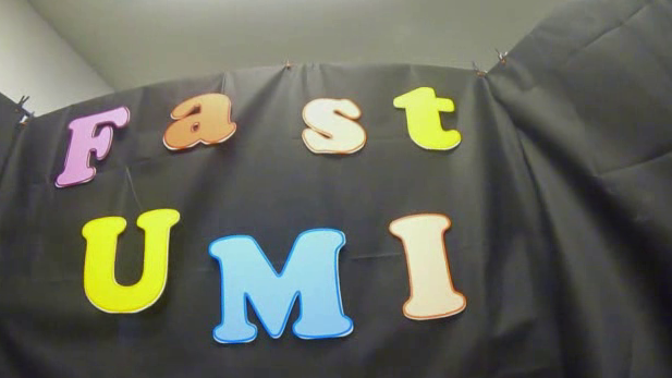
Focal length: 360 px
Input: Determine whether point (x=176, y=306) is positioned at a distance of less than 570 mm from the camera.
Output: No.
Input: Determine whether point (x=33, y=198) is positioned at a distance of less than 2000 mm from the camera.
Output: Yes.
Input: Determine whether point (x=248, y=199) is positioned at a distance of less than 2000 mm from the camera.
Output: Yes.
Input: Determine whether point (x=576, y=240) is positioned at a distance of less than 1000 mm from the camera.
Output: Yes.
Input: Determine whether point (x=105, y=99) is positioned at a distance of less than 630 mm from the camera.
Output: No.
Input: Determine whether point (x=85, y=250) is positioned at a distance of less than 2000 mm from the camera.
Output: Yes.
